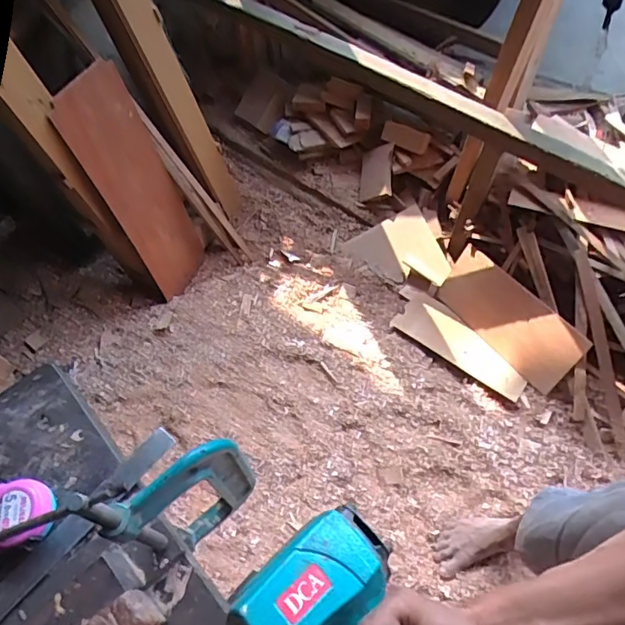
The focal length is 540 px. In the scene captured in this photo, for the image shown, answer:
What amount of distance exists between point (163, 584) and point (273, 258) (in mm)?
1345

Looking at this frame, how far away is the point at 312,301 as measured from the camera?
161.9cm

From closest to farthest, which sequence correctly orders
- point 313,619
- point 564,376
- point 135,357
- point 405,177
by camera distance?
1. point 313,619
2. point 564,376
3. point 135,357
4. point 405,177

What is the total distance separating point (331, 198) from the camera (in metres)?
1.927

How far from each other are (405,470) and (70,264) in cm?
139.4

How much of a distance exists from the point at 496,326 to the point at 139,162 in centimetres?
107.7

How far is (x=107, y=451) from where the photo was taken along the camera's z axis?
60.3 cm

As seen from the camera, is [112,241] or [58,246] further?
[58,246]

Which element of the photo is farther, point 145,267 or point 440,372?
point 145,267

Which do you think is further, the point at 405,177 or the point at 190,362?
the point at 405,177

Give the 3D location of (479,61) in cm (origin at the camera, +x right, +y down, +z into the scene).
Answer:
(68.5, -102.6, 219.1)

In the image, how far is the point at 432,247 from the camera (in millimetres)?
1654

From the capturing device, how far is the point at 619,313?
1341 millimetres

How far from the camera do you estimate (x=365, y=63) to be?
159.6 centimetres

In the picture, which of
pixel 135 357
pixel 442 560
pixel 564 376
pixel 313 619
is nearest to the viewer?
pixel 313 619

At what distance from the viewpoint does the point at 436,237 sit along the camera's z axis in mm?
1673

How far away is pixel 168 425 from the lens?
137.6 cm

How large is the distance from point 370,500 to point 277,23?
1661 millimetres

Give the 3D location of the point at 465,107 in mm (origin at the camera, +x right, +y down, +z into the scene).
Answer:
(393, -529, 1382)

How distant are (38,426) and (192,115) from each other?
1.244 meters

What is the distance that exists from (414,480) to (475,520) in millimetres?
156

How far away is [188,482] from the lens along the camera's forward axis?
0.462 metres

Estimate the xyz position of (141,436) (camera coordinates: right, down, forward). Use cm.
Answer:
(-44.3, 32.1, 138.5)
